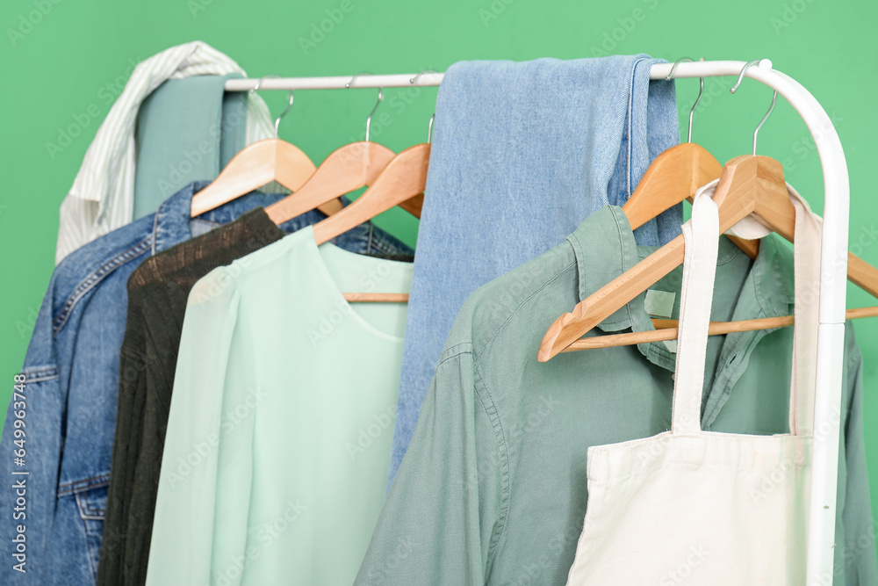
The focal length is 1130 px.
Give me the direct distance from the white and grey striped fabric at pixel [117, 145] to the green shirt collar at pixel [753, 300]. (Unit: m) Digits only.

0.89

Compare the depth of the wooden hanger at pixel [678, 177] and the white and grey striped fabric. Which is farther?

white and grey striped fabric

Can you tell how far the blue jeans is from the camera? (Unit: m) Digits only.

1.27

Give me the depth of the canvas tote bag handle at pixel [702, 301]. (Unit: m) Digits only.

1.09

